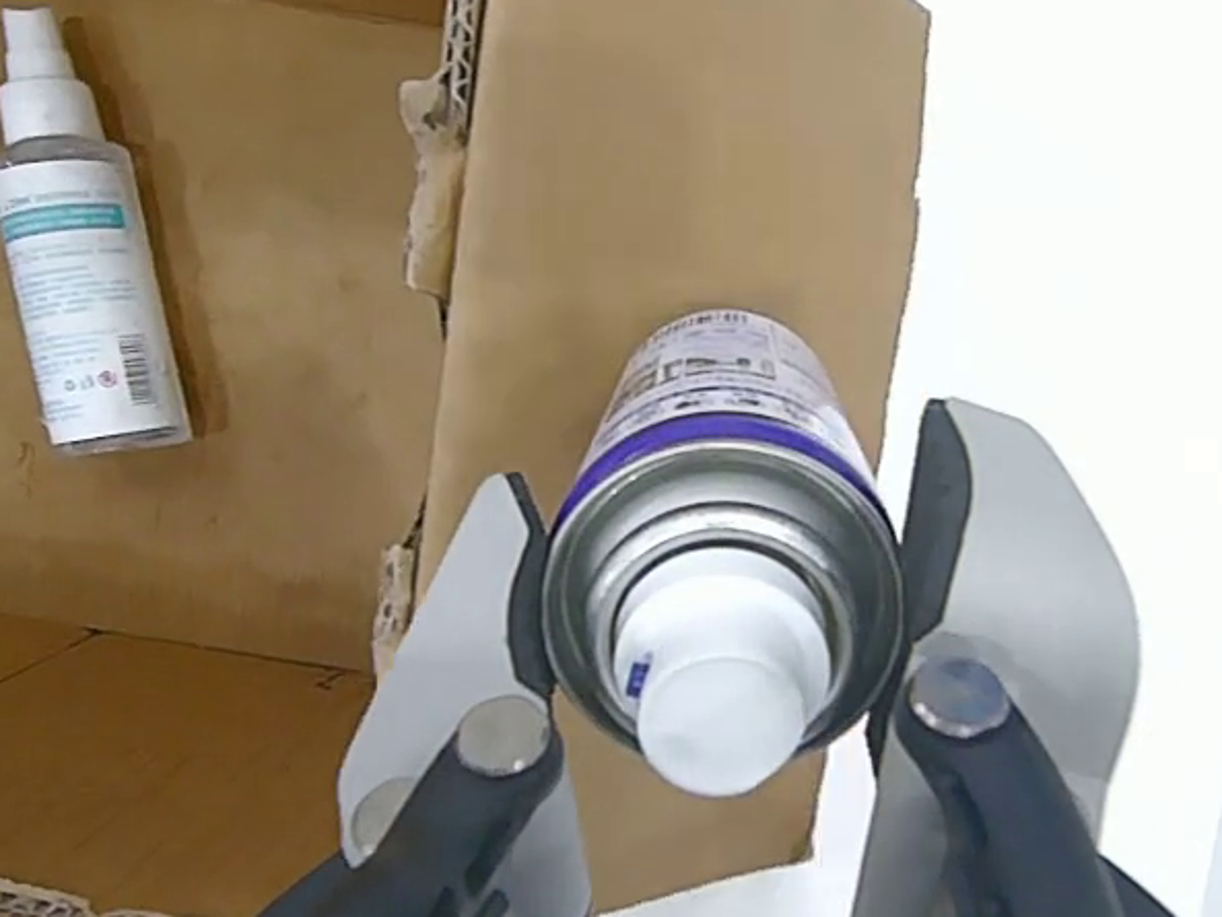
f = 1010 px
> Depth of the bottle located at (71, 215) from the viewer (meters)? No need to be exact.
The camera is 0.30 m from the bottle located at (71, 215).
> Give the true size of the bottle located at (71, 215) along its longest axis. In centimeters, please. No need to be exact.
14 cm or so.
